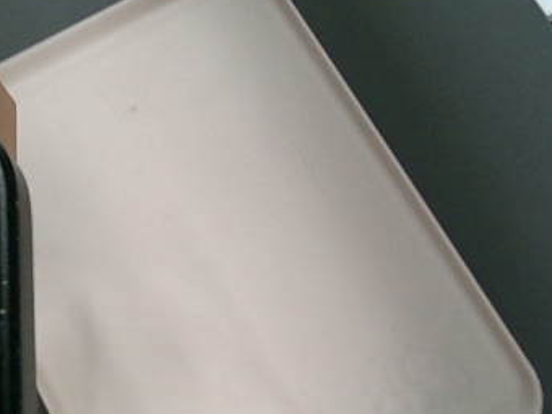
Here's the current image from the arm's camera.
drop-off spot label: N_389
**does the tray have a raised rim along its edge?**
yes, there's a raised rim running along its edge.

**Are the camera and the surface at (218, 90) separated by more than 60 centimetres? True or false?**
false

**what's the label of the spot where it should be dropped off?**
the drop-off spot label is N_389.

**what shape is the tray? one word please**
rectangular

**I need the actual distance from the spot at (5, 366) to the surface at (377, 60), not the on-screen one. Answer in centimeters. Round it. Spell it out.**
thirty-six centimetres

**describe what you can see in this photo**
a pale beige tray with a raised rim and rounded corners sits at an angle on a dark surface, with nothing sitting in the middle of it. at the left edge there's part of a black object and a bit of something brown.

